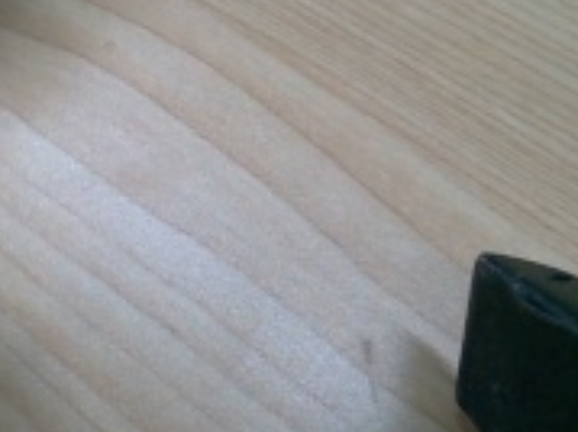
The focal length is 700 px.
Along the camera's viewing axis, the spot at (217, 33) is 14.3 cm out.
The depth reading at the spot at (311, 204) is 12.5 cm.
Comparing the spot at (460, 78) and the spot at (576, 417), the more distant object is the spot at (460, 78).
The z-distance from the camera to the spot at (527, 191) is 13.5 cm.
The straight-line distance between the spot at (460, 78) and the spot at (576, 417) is 8.4 cm.
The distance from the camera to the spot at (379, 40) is 15.0 cm.
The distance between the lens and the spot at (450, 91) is 14.5 cm.
